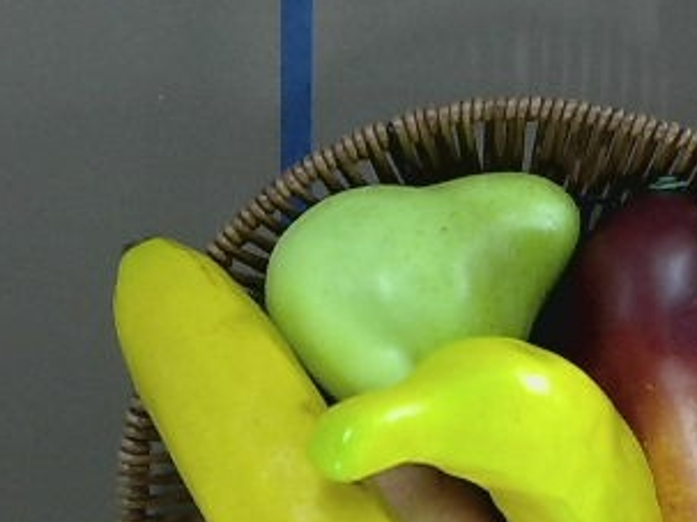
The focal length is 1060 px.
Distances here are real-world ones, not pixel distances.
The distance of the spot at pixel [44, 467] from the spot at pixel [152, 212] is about 9.0 centimeters.
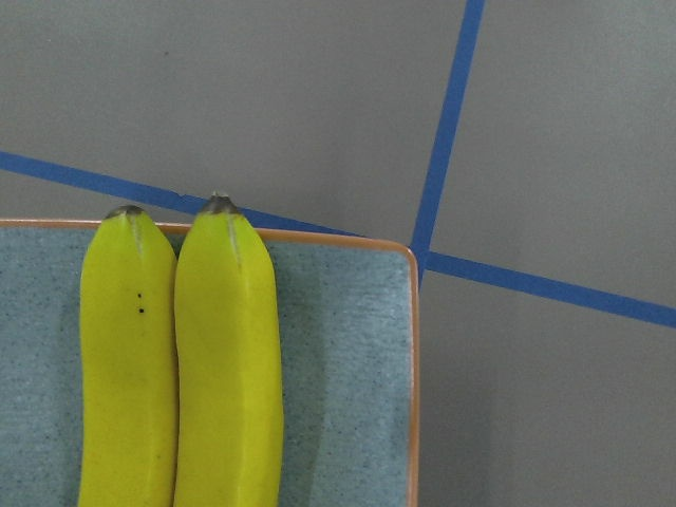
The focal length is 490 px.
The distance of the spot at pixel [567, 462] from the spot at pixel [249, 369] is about 17.2 centimeters.
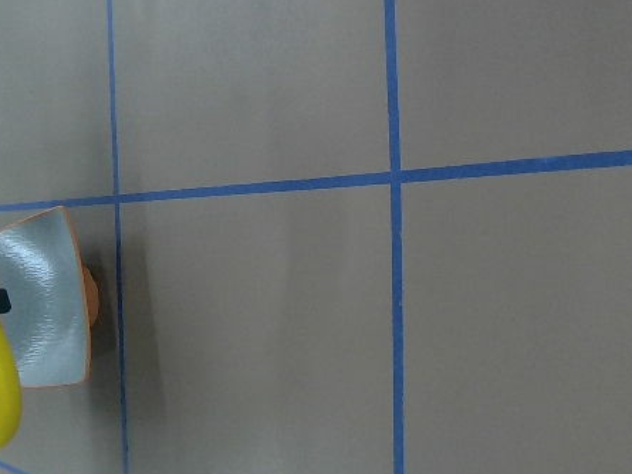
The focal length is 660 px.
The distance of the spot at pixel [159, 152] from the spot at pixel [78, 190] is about 17.7 centimeters.
